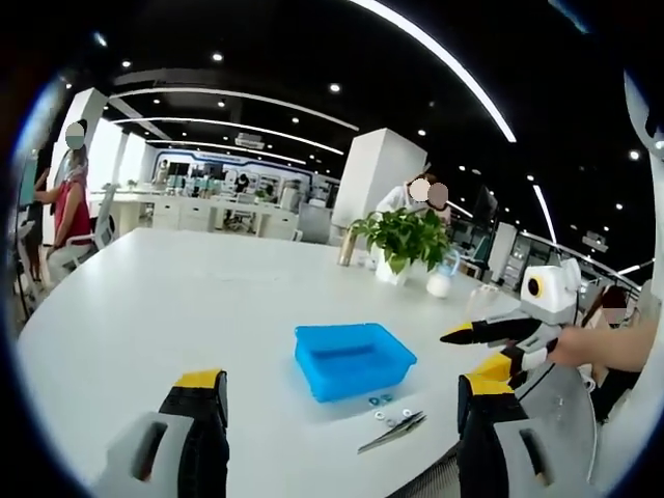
1. What's the range from the camera to the spot at 223,279?
I'd say 53.3 centimetres.
2. How much farther from the viewer is the spot at 372,371 than the spot at 464,331?
5.3 centimetres, approximately.
3. Where along the depth axis is the spot at 281,95, counting from the camera?
Estimated at 244.2 centimetres.
4. What's the distance to the spot at 500,268 from the camera position?
I'd estimate 511.0 centimetres.
